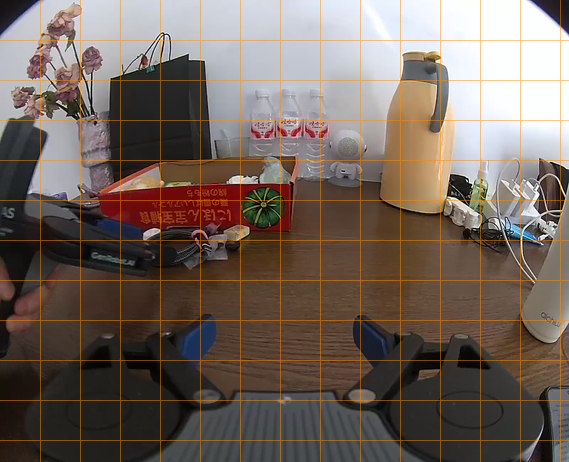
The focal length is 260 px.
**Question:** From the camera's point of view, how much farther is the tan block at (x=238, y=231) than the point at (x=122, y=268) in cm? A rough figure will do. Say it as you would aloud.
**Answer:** nineteen centimetres

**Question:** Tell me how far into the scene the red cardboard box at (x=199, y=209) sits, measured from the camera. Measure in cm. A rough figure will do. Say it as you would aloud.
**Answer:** thirty-six centimetres

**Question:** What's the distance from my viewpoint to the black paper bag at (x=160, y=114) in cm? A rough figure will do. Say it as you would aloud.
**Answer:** fifty centimetres

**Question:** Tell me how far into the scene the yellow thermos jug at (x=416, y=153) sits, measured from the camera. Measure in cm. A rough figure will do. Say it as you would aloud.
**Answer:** forty centimetres

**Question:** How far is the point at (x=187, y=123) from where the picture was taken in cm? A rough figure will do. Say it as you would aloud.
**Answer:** fifty-one centimetres

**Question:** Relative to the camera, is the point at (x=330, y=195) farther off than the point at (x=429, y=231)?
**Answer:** yes

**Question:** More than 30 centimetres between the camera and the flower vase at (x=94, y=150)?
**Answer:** yes

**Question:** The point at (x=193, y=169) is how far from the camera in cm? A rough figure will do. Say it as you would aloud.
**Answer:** fifty-five centimetres

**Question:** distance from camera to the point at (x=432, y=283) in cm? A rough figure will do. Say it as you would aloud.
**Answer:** twenty-seven centimetres

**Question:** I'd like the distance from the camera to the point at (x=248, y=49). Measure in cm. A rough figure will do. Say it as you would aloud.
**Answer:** fifty centimetres

